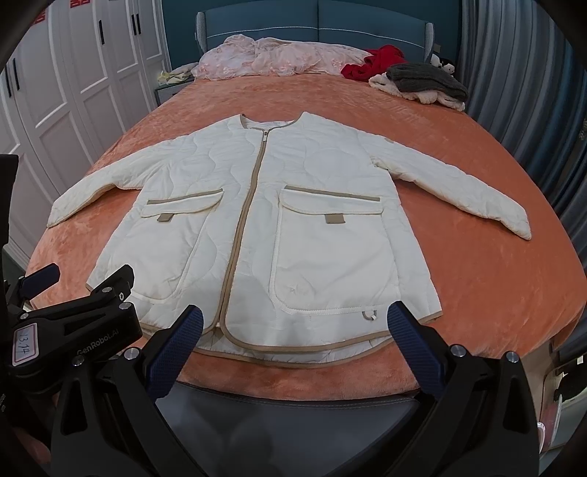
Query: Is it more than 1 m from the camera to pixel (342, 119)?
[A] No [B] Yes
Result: A
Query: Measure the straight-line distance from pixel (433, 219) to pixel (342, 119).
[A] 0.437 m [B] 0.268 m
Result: A
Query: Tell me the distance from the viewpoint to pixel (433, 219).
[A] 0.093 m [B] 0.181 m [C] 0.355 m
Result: C
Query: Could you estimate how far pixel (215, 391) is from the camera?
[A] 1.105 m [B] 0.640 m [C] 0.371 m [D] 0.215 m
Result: D
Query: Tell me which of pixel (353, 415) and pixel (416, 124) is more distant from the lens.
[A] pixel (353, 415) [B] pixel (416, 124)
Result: B
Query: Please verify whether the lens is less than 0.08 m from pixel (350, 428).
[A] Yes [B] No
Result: B
